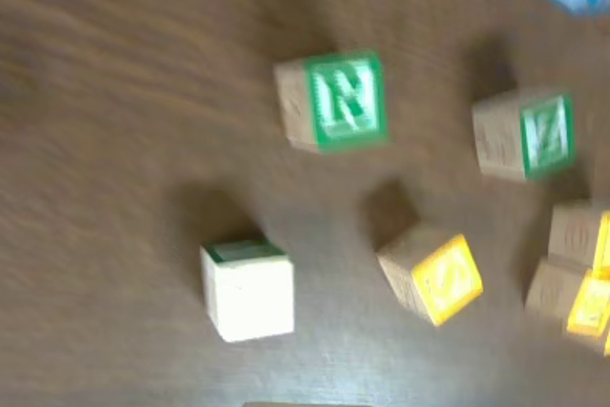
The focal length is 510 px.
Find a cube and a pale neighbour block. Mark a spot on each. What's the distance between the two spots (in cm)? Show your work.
Cube: at (330, 85), depth ~ 18.4 cm
Pale neighbour block: at (426, 260), depth ~ 22.4 cm
Offset in the image plane ~ 7.8 cm
Depth offset = 22.4 - 18.4 = 4.0 cm
Distance = sqrt(offset in the image plane**2 + depth offset**2) = sqrt(7.8**2 + 4.0**2) = 8.8 cm
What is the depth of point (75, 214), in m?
0.193
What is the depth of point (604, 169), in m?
0.290
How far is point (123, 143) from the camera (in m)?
0.192
